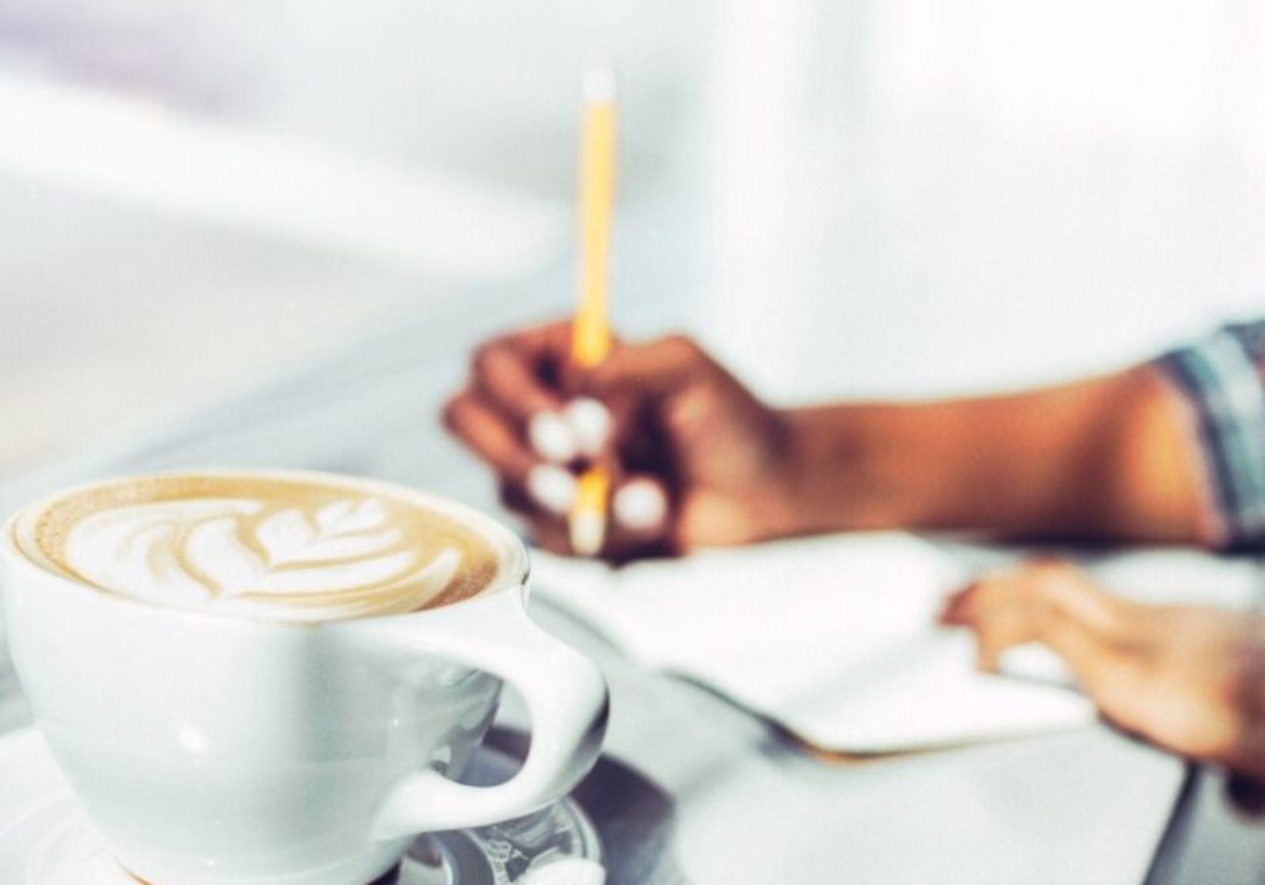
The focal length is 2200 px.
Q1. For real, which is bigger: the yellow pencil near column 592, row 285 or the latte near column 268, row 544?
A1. yellow pencil

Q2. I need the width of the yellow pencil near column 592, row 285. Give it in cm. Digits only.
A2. 0.8

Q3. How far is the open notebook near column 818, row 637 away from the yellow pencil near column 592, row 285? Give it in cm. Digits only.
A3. 15.6

